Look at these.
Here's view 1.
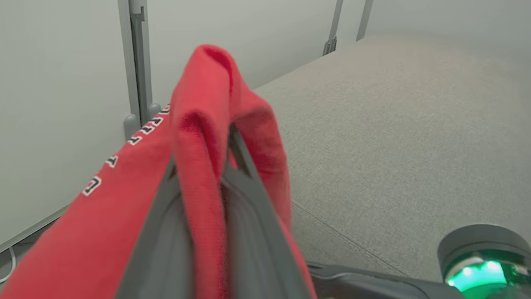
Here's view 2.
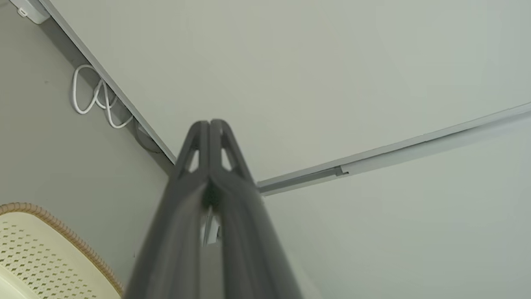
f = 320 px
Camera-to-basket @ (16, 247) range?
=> 419 mm
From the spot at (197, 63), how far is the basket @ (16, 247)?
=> 488 mm
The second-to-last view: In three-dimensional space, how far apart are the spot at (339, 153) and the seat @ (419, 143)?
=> 139 mm
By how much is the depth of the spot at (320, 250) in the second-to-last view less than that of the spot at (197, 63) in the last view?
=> 272 mm
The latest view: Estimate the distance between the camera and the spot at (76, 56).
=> 729 mm
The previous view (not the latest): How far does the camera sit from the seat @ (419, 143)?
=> 551 mm
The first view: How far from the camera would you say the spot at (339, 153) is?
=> 516 mm
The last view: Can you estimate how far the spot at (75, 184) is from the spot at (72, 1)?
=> 396 mm
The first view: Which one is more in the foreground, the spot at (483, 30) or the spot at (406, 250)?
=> The spot at (406, 250)
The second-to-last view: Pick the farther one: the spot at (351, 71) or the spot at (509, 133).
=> The spot at (351, 71)
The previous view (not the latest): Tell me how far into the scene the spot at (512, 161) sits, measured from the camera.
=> 553 mm
